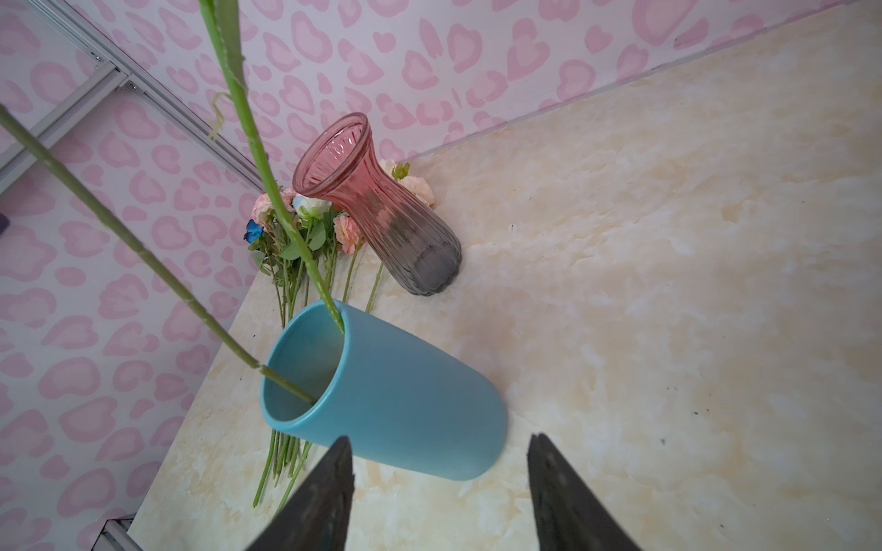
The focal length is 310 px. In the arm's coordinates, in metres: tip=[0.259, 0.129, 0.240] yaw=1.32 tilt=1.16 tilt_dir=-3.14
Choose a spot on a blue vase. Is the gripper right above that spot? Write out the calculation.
Blue vase: at (406, 396)
Spot straight below the gripper: (575, 490)
Error right in the picture ≈ -0.059 m
Error up in the picture ≈ 0.041 m
Picture right, in the arm's axes = (cos(yaw), sin(yaw)) = (cos(1.32), sin(1.32)) = (0.248, 0.969)
Picture up, in the arm's axes = (-sin(yaw), cos(yaw)) = (-0.969, 0.248)
Move = error right × picture right + error up × picture up = -0.059 × (0.248, 0.969) + 0.041 × (-0.969, 0.248) = (-0.054, -0.047) m
Goal = tip + move = (0.259, 0.129) + (-0.054, -0.047) = (0.205, 0.082) m
Distance to move = √((-0.054)² + (-0.047)²) = 0.072 m
Lined up (within 0.02 m)? 0.072 ≥ 0.02, so no
